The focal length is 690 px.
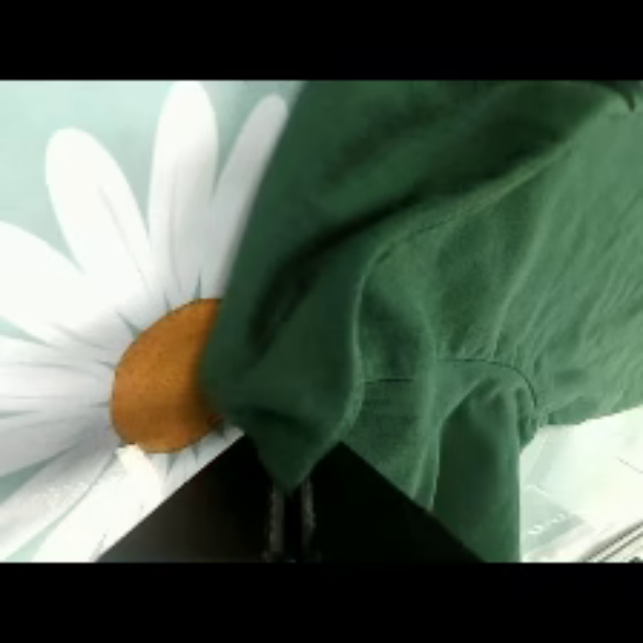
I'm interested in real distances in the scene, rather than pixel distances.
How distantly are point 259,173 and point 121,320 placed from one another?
37 millimetres

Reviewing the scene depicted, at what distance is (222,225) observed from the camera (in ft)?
0.42

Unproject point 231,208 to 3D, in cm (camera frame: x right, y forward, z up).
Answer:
(-1.3, 12.8, 2.3)

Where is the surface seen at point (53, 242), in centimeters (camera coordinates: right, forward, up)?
(-3.9, 11.0, 1.4)

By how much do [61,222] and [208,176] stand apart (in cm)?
2.7

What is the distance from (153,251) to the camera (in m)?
0.12

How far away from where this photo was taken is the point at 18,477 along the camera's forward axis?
0.420 feet

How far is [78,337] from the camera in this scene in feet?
0.40

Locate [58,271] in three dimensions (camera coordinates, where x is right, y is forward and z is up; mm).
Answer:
(-39, 112, 10)

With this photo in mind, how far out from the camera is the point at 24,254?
0.11 m

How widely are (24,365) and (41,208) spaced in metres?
0.03

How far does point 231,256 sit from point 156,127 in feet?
0.10

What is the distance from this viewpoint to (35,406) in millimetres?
122

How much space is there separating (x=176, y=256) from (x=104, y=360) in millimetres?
23

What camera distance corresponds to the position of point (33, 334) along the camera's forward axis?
0.12 m

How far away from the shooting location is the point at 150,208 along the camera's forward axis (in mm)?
117

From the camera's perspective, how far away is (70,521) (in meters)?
0.14
